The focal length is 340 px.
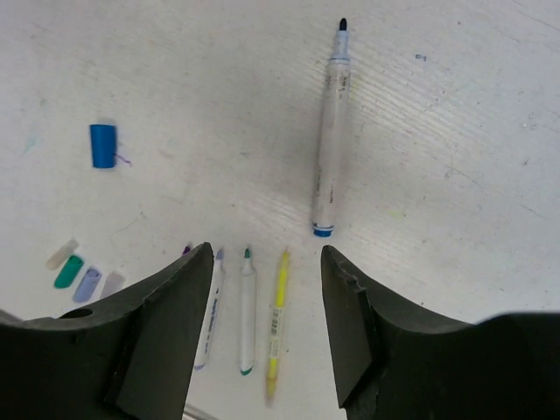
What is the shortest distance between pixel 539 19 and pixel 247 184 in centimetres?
20.4

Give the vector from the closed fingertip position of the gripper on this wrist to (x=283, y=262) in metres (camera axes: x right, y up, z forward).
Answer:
(0.009, -0.020, 0.110)

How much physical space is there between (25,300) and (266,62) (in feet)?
0.983

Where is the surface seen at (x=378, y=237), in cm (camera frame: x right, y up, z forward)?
(7.1, -1.6, 24.7)

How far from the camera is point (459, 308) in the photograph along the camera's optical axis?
9.97 inches

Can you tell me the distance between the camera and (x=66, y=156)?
26.5 centimetres

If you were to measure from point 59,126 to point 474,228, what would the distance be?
0.314 m

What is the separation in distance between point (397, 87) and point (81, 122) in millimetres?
228

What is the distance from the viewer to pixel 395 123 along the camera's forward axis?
0.225 m

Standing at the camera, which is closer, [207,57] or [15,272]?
[207,57]

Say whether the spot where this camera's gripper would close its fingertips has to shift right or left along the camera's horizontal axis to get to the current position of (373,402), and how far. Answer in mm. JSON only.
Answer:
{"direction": "right", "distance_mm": 27}

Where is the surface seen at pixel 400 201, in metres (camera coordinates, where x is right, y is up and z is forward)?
(0.084, 0.009, 0.238)

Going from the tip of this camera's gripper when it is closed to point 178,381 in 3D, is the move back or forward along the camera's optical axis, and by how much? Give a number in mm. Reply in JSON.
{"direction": "back", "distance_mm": 46}

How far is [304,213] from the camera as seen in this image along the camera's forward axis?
250 mm

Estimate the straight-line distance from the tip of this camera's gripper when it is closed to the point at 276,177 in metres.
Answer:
0.106

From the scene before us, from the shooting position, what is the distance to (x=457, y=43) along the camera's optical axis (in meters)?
0.207

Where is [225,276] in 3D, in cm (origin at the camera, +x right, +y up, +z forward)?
(-4.4, -4.8, 27.3)

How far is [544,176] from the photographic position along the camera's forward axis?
0.723 ft

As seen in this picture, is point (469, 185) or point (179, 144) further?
point (179, 144)

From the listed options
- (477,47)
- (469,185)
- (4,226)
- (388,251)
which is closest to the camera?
(477,47)

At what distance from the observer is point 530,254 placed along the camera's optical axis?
0.771 ft

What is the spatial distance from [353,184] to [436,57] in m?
0.093

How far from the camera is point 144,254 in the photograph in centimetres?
27.9

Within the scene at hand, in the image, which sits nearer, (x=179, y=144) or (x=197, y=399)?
(x=179, y=144)

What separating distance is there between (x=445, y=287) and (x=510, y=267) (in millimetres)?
45

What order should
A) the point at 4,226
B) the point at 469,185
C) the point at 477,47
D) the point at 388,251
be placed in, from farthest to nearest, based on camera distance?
the point at 4,226 → the point at 388,251 → the point at 469,185 → the point at 477,47

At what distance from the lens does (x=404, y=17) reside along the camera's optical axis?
0.679ft
